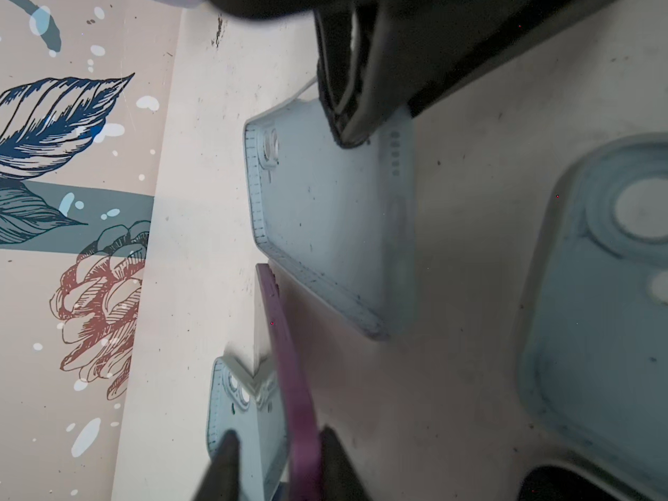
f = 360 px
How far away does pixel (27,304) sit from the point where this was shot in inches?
16.2 in

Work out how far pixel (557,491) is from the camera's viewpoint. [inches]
4.2 in

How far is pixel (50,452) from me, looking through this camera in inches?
19.0 in

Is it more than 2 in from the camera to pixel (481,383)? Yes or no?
yes

